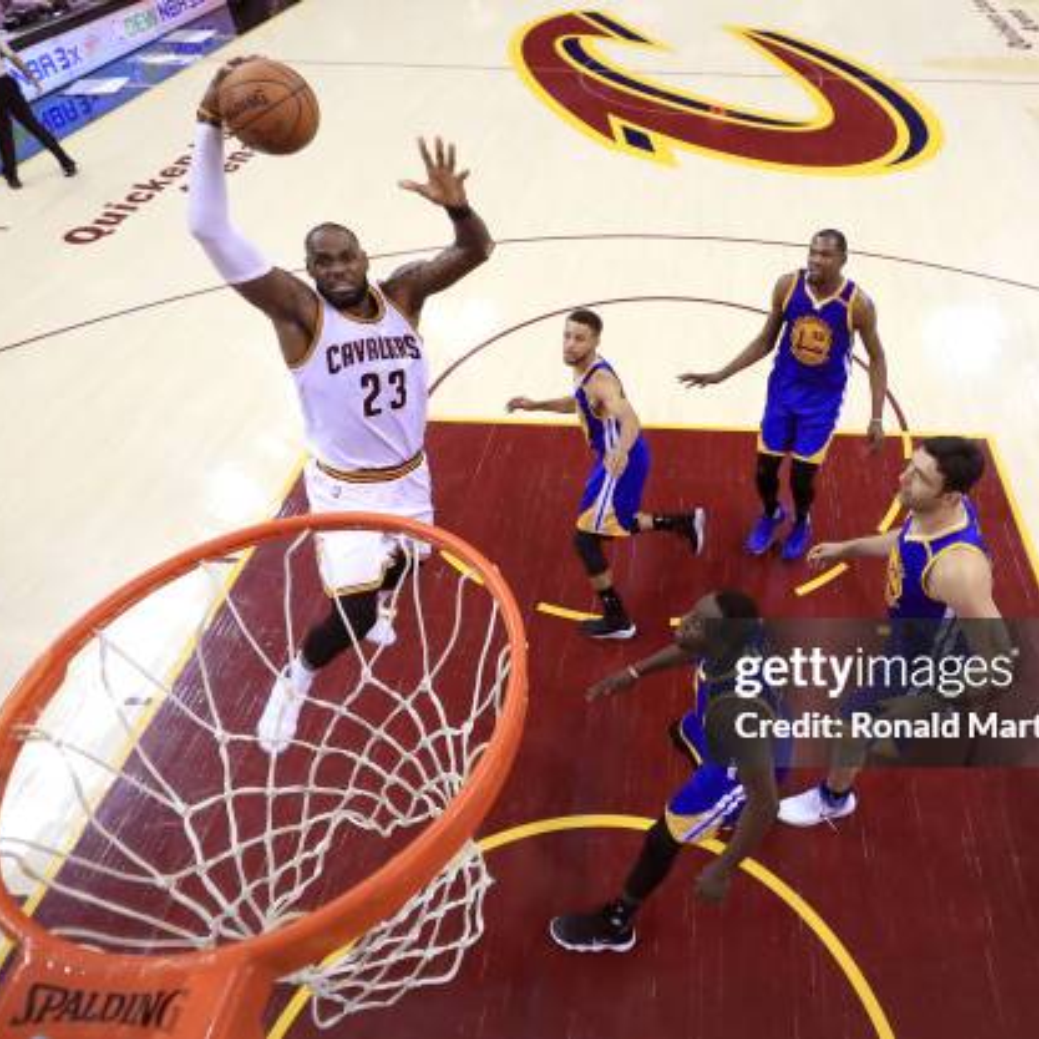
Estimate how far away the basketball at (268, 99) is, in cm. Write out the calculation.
Opposite edges: (216, 105), (319, 105)
Real size: about 31.6 cm
Size in pixels = 319 - 216 = 103 px
Focal length: about 920 px
Depth = focal length * real size / size in pixels = 920 * 31.6 / 103 = 282.3 cm
